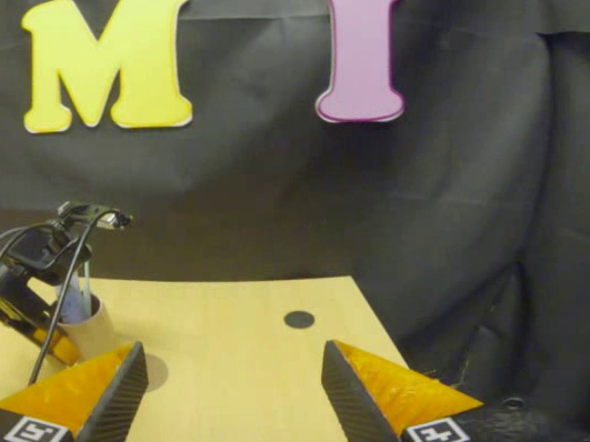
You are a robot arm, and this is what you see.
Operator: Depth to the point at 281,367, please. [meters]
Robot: 0.476 meters.
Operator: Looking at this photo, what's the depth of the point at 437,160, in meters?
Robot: 0.631 meters.
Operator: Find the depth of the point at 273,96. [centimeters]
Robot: 55.7 centimeters.
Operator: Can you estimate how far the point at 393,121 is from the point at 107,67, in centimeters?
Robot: 52.4 centimeters.
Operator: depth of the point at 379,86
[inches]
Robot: 22.2 inches.
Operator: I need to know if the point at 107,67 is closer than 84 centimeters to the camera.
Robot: Yes.
